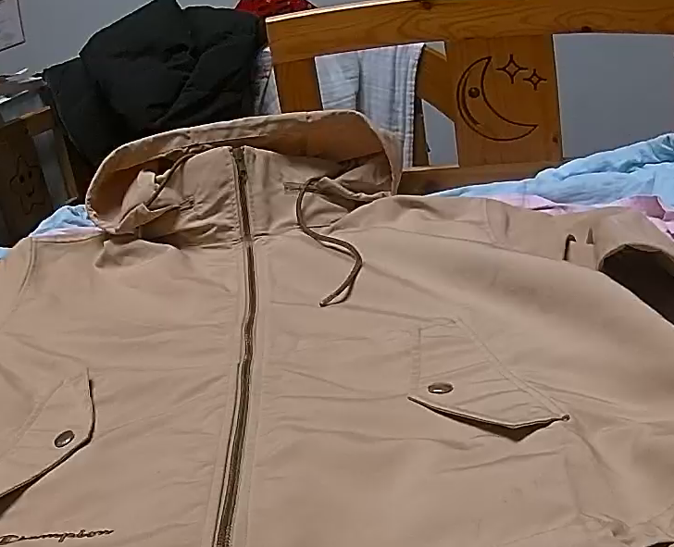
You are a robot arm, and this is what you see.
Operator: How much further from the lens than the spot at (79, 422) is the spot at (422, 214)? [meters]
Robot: 0.242 m
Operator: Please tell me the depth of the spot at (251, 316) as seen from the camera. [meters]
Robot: 0.529 m
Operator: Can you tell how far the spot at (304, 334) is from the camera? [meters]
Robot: 0.492 m
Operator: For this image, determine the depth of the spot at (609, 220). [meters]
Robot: 0.511 m
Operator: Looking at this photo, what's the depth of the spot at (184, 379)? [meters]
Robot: 0.450 m
